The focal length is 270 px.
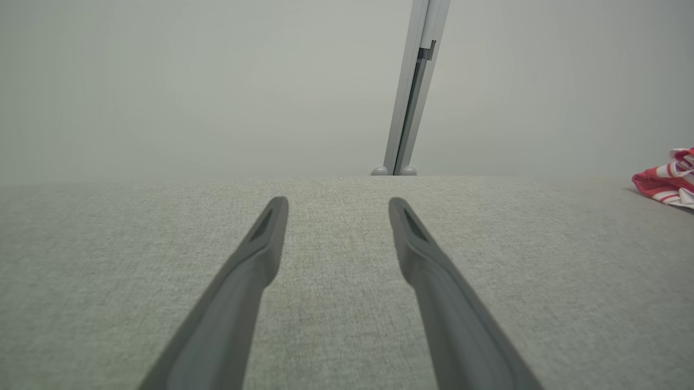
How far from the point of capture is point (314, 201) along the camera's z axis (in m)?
0.229

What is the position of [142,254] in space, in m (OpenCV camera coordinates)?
(-0.122, 0.040, 0.156)

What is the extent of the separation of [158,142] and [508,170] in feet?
2.583

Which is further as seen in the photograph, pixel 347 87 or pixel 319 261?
pixel 347 87

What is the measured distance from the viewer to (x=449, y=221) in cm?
21.2

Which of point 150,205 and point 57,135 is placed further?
point 57,135

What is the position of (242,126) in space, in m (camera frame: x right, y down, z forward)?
(-0.197, -0.118, 0.500)

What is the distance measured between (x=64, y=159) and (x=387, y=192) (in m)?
0.606

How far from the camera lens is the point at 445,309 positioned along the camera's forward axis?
62mm

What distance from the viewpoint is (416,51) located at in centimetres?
49.4

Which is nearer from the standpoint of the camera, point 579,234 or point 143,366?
point 143,366

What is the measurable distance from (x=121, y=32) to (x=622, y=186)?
752 millimetres

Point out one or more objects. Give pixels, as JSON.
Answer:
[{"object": "garment", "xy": [666, 178]}]

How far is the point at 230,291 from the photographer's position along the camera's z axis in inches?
2.62

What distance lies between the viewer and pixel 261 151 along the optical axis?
531mm

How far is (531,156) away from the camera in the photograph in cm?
66.3

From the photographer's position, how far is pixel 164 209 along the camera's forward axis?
203 millimetres

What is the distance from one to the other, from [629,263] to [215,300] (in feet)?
0.868
